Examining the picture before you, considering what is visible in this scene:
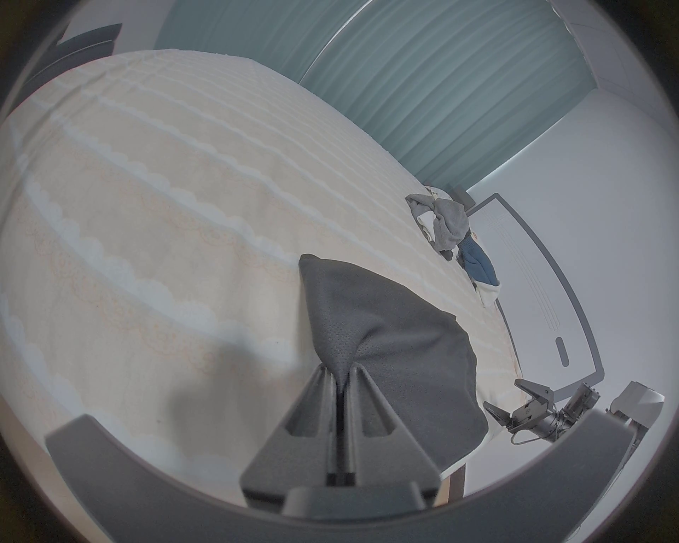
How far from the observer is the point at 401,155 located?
1.334 m

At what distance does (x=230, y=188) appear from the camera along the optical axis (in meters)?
0.146

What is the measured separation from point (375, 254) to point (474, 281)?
619 millimetres

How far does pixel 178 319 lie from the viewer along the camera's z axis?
0.080 metres

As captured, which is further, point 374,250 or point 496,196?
point 496,196

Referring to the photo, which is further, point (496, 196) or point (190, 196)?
point (496, 196)

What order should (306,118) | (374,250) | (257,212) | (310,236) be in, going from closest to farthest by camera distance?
1. (257,212)
2. (310,236)
3. (374,250)
4. (306,118)

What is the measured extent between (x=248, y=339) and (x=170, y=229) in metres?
0.093

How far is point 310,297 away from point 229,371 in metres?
0.072

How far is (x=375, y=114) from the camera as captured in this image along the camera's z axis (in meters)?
1.101

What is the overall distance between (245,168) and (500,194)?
71.25 inches

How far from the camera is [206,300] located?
9.6 centimetres

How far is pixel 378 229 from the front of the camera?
0.953 feet

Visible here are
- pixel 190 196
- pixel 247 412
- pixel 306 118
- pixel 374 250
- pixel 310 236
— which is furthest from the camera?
pixel 306 118

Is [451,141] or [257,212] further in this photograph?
[451,141]

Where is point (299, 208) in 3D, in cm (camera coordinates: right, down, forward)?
(-4.3, -7.0, 19.3)

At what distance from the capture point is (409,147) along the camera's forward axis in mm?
1272

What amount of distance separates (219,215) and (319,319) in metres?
0.113

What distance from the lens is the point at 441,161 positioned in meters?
1.329

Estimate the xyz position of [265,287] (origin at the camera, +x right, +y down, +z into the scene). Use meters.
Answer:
(-0.052, 0.012, 0.126)

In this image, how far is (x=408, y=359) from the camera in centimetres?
15.5

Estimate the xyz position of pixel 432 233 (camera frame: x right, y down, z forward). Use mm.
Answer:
(253, -103, 455)

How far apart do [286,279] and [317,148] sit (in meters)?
0.305
